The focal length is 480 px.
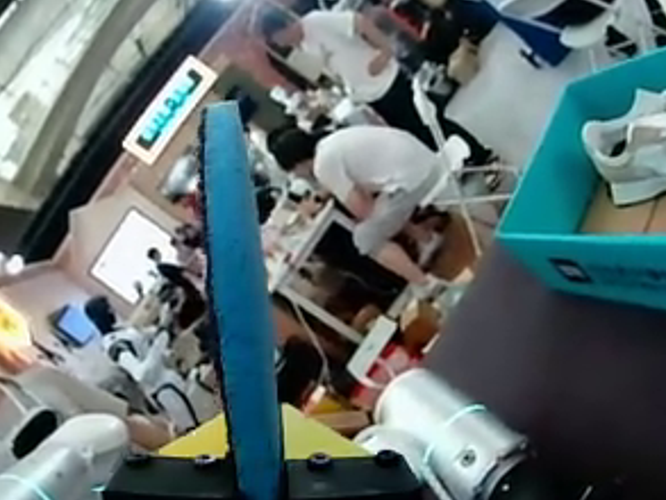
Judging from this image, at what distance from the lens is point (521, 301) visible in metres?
0.732

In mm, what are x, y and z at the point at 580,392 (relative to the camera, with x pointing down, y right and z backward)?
(174, 311, -518)

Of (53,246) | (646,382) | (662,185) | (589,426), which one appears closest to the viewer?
(646,382)

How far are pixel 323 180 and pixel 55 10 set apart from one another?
16.547 ft

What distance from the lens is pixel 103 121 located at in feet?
21.841

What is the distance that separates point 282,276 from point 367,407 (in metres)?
0.918

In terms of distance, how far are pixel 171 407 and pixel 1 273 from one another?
170.05 inches

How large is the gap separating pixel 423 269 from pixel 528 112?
1215mm

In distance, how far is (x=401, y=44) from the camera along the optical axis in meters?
5.036

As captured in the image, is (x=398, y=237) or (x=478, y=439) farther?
(x=398, y=237)

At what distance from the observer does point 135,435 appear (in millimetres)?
1042

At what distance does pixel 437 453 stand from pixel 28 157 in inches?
279.46

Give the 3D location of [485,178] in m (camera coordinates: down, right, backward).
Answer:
(-0.422, 0.931, -2.785)

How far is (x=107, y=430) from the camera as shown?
1.835ft

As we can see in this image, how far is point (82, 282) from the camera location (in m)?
6.722

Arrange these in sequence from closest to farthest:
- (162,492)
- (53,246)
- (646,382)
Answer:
(162,492) < (646,382) < (53,246)

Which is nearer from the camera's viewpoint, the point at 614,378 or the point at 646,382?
the point at 646,382

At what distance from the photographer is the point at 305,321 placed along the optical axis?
105.75 inches

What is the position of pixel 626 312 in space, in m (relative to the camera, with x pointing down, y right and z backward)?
(0.080, 0.374, -0.521)

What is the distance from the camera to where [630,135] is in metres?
0.518

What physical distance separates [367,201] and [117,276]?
558.0 centimetres

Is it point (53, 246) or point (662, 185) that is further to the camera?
point (53, 246)

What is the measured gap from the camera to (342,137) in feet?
7.537
